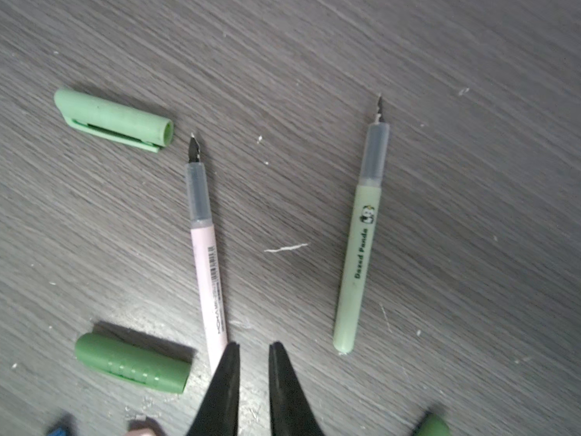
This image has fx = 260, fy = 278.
Input: In the real world, how long is the dark green cap at x=114, y=357? Answer in centimetres.
Output: 5.8 centimeters
Input: How far do you reckon the dark green cap at x=114, y=357 is from the pale pink pen at x=201, y=225? Answer in centimetres.
Output: 7.6 centimeters
